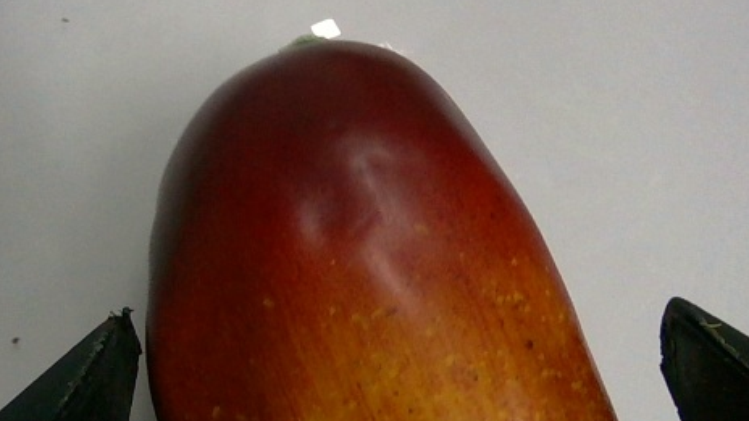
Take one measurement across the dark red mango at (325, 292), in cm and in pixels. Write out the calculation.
Actual span ~ 5.6 cm
Edges: (150, 292), (565, 292)
Span in the image = 565 - 150 = 415 px
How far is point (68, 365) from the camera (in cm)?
8.0
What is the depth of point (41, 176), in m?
0.145
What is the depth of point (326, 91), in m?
0.090
